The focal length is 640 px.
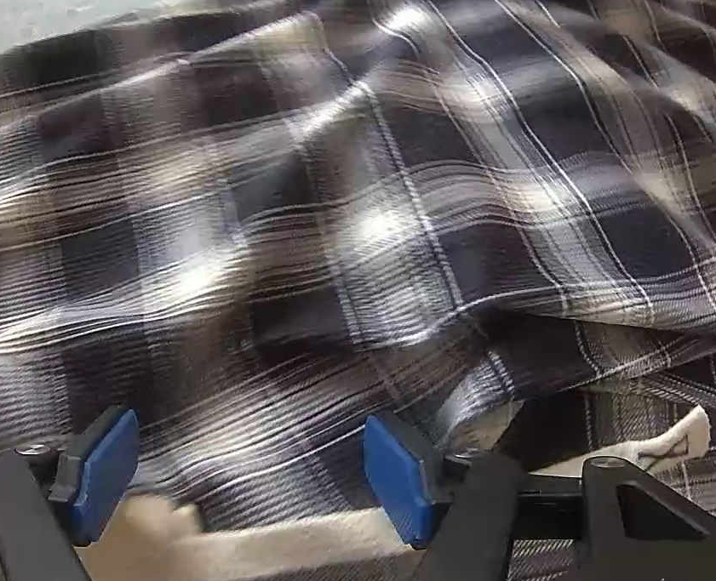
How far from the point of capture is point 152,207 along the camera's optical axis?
0.184 m

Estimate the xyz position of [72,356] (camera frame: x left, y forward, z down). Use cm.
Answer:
(7.5, 15.4, 1.8)

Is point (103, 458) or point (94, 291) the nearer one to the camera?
point (103, 458)

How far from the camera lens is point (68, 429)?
0.144 metres

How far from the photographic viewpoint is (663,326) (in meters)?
0.170

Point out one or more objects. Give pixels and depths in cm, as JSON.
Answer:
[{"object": "plaid garment", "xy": [214, 225], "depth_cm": 18.1}]

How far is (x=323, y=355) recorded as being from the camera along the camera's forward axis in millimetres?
165

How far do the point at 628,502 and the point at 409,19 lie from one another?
0.687ft

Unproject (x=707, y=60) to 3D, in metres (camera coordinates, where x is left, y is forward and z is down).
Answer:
(-0.177, 0.262, -0.109)

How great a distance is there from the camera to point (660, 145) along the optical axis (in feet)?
0.704

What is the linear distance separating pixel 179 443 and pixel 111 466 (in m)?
0.047

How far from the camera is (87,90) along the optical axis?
8.07 inches

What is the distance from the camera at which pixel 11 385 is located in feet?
0.483

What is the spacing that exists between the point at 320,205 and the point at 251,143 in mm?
34

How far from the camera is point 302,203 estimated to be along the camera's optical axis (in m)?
0.187

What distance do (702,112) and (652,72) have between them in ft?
0.092

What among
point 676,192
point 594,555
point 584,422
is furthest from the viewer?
point 676,192
